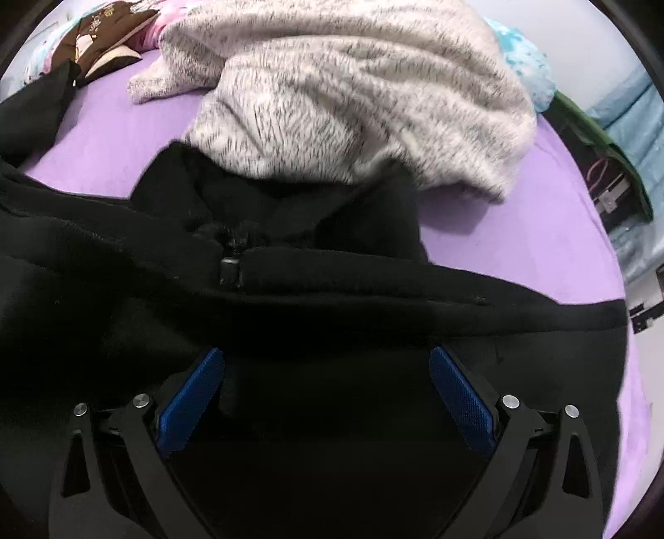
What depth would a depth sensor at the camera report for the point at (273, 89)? 11.6 cm
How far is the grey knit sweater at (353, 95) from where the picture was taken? 11.2 cm
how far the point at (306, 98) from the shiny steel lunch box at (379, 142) I don't see any shiny steel lunch box in this image.
